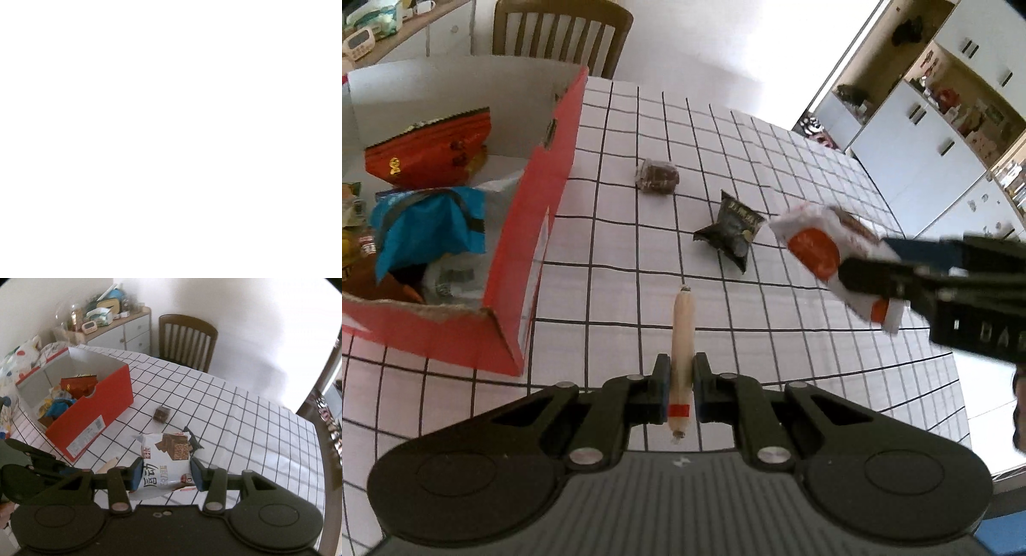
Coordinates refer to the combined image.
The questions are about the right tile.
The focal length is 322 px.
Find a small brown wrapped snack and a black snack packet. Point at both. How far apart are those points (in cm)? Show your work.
Small brown wrapped snack: pixel (657, 175), depth ≈ 28.0 cm
Black snack packet: pixel (733, 234), depth ≈ 26.5 cm
Difference across the image ≈ 8.6 cm
Depth difference = 28.0 - 26.5 = 1.5 cm
Total distance = sqrt(difference across the image^2 + depth difference^2) = sqrt(8.6^2 + 1.5^2) = 8.7 cm
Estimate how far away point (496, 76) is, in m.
0.185
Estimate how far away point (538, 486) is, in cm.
4.6
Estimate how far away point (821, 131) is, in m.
2.299
